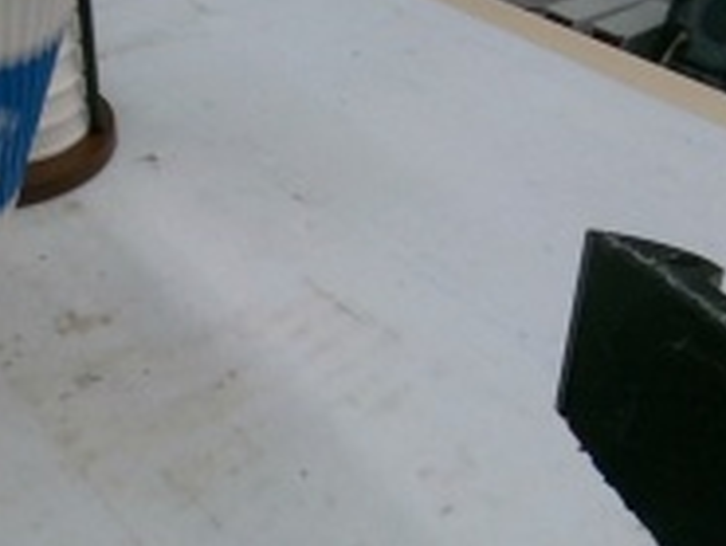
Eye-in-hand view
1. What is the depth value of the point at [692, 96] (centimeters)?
49
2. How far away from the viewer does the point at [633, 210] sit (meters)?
0.40
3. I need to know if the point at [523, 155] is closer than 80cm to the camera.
Yes.
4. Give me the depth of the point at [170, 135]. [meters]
0.42
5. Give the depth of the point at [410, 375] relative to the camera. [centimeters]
31
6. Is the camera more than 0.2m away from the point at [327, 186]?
Yes.
